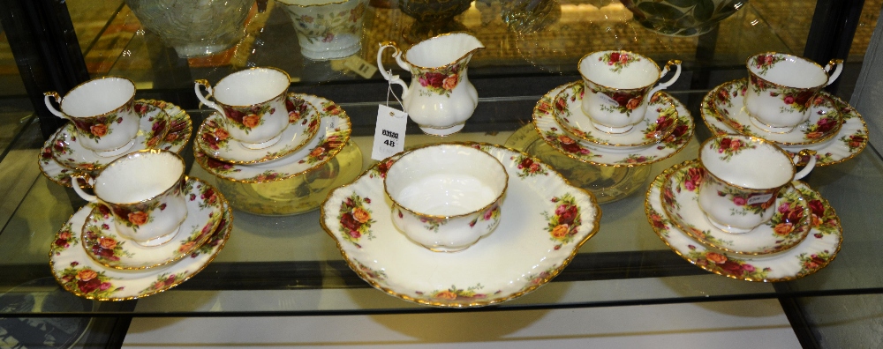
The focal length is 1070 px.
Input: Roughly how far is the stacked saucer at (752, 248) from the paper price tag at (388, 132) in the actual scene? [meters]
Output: 0.370 m
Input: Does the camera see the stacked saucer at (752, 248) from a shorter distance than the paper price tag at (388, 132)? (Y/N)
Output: Y
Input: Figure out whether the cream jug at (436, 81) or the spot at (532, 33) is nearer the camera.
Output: the cream jug at (436, 81)
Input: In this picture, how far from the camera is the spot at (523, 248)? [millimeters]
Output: 910 mm
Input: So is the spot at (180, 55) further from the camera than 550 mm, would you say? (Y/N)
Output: Y
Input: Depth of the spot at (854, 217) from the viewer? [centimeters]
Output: 98.7 cm
